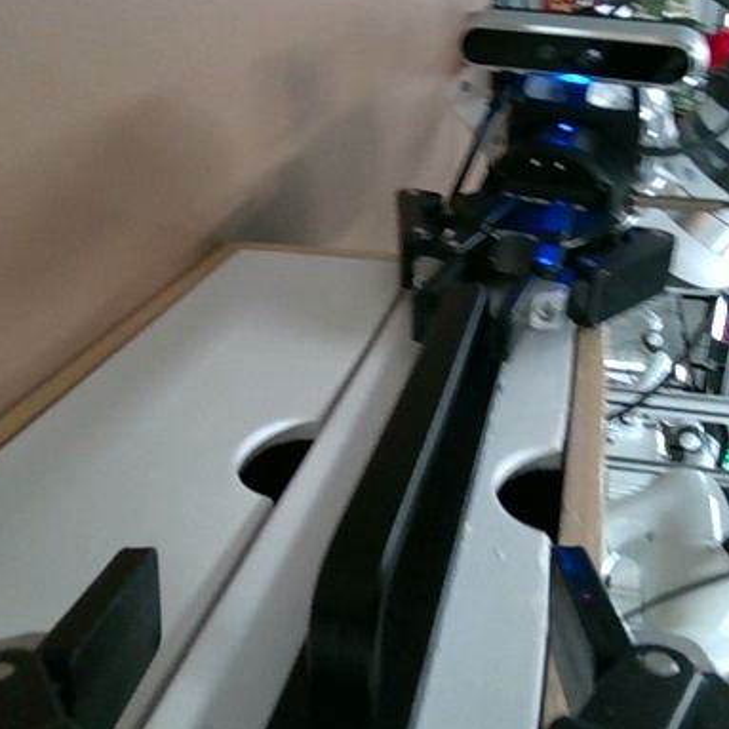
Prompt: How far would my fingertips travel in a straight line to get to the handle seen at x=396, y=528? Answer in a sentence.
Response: The distance separating the handle seen at x=396, y=528 from the fingertips is 1.6 cm.

